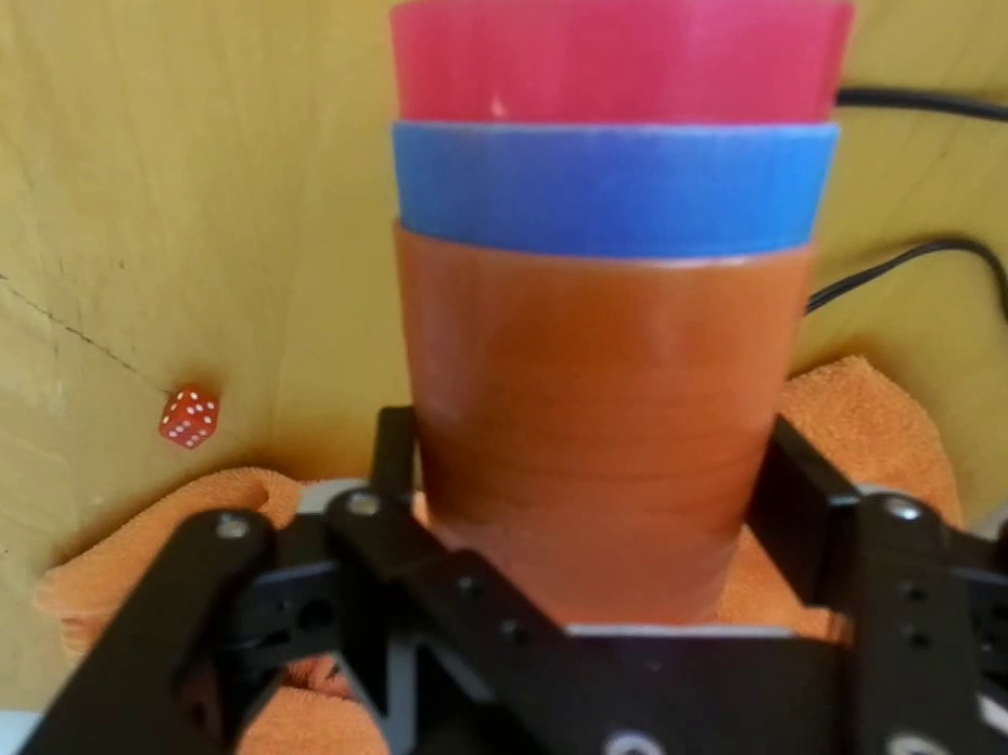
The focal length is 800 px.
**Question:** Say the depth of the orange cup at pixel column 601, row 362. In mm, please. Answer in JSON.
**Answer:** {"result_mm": 114}

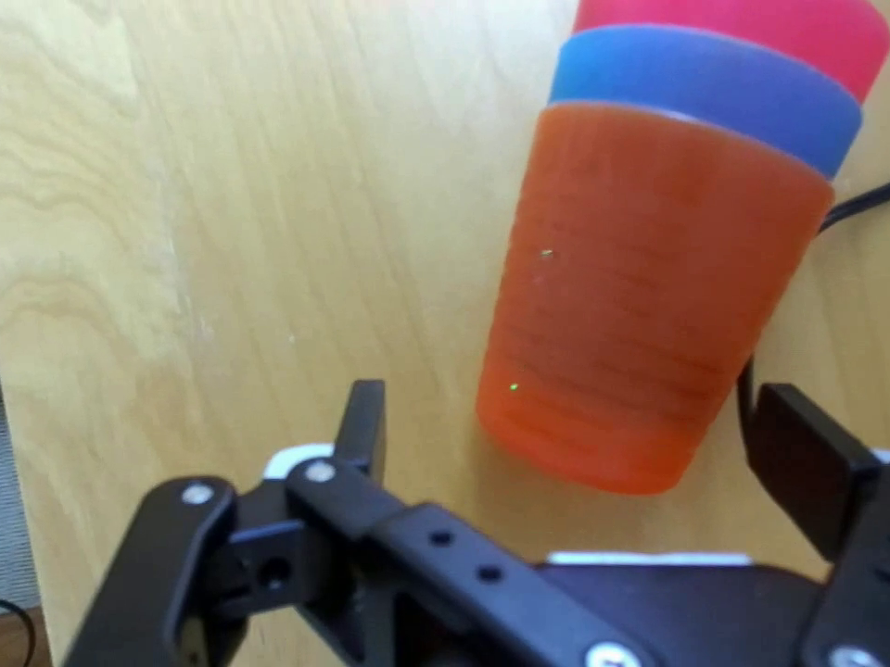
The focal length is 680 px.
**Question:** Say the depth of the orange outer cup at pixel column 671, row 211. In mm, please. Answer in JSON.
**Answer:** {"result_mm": 143}

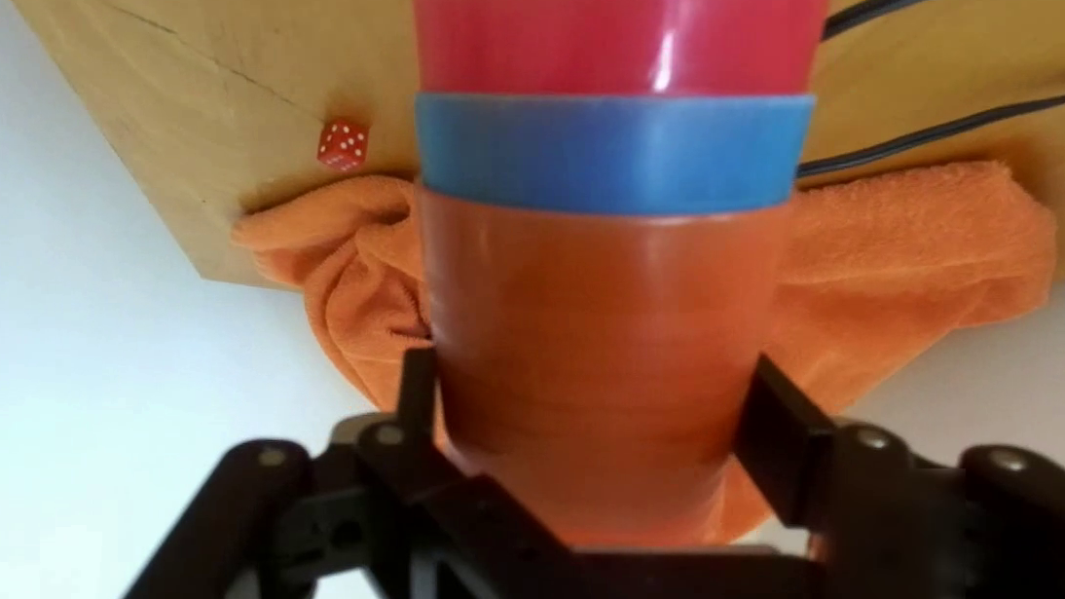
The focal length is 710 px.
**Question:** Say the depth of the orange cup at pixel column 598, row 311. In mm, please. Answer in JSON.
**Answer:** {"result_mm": 115}

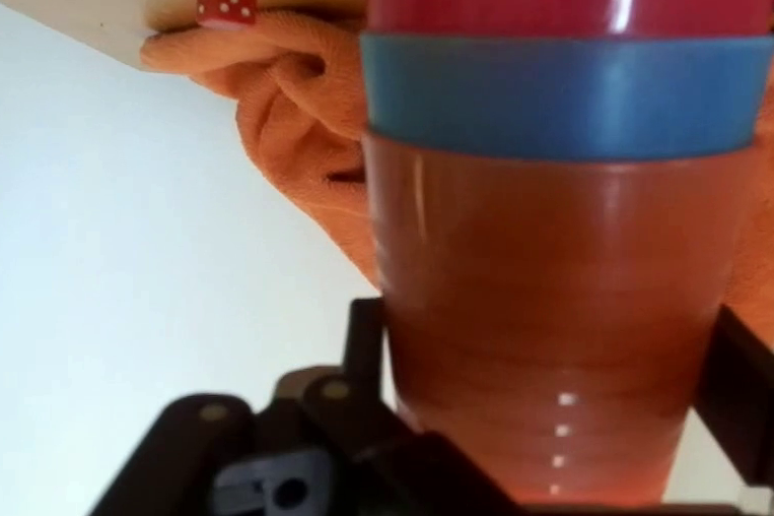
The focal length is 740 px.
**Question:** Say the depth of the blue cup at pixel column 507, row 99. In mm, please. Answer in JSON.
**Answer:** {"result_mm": 109}

